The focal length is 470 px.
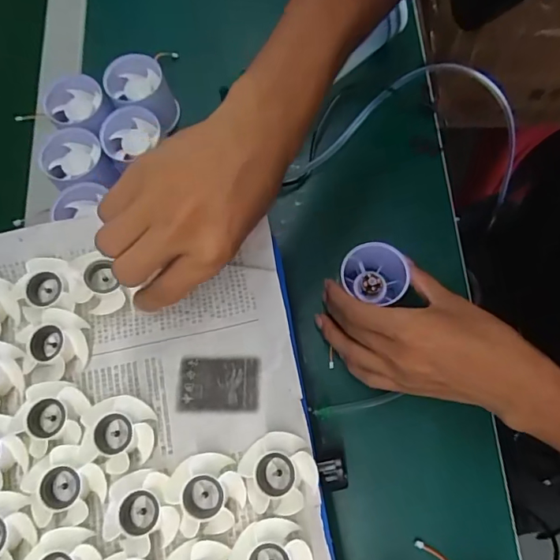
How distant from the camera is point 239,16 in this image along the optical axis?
111.8 cm

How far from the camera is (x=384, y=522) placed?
1.142 feet

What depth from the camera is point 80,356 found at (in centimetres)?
30.6

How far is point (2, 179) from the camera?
1590 millimetres

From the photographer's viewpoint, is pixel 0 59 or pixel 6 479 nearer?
pixel 6 479

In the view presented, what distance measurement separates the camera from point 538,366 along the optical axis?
30.1 centimetres

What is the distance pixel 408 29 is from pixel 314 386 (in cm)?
36.3

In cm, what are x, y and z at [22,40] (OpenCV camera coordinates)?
(-72.8, -67.7, 138.1)

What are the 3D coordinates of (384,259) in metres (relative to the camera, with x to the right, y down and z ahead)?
(0.088, -0.016, 0.387)

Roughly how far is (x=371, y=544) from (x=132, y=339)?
0.230 meters

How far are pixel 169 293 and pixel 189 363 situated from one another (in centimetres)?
5.5

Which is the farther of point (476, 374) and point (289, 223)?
point (289, 223)

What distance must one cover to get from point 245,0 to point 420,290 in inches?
38.83

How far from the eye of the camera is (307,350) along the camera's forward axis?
394 mm

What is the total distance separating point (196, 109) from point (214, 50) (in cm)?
17.3

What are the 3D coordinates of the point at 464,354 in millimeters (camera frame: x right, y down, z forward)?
(125, 51, 310)

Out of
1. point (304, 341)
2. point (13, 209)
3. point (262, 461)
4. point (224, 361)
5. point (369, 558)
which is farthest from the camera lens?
point (13, 209)

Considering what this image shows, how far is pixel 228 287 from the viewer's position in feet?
1.032

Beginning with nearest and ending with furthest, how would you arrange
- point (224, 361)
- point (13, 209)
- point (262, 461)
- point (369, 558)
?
point (262, 461), point (224, 361), point (369, 558), point (13, 209)

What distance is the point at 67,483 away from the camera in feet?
0.918

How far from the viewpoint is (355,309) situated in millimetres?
329

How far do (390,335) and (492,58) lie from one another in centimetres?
48.7

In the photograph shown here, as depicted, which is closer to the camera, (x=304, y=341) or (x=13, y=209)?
(x=304, y=341)
